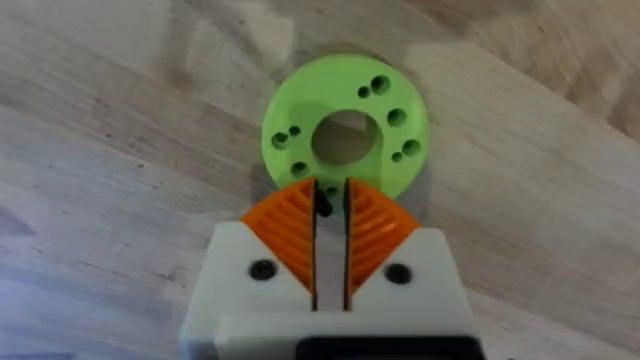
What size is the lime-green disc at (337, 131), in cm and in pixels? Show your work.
Actual size ≈ 8.9 cm
Edges: (262, 131), (427, 131)
Apparent size = 427 - 262 = 165 px
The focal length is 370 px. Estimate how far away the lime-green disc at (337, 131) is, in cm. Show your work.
Depth = focal length * actual size / apparent size = 370 * 8.9 / 165 = 20.0 cm
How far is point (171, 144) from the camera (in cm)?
20.4
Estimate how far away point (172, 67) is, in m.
0.189
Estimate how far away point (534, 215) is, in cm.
24.8
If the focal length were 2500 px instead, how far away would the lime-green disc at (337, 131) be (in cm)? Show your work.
Depth = focal length * actual size / apparent size = 2500 * 8.9 / 165 = 134.8 cm
